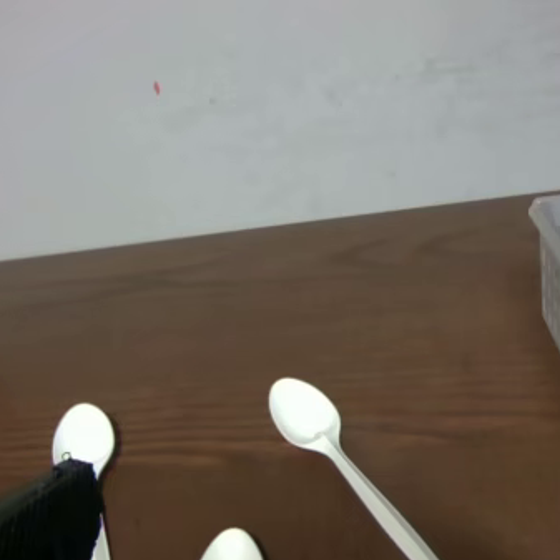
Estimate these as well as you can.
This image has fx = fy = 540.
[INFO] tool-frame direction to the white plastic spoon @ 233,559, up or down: down
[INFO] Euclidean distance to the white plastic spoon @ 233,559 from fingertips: 19.6 centimeters
